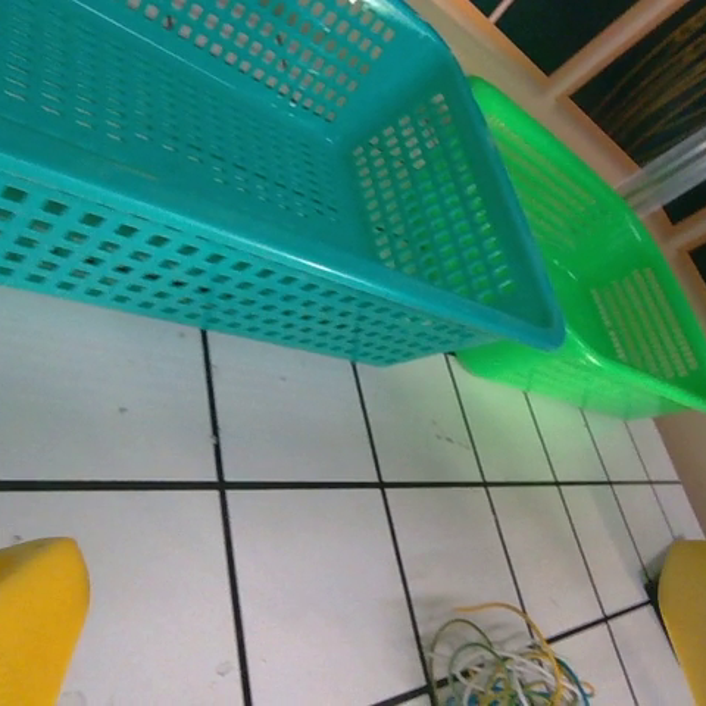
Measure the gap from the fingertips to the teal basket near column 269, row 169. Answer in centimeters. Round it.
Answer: About 32cm from the teal basket near column 269, row 169.
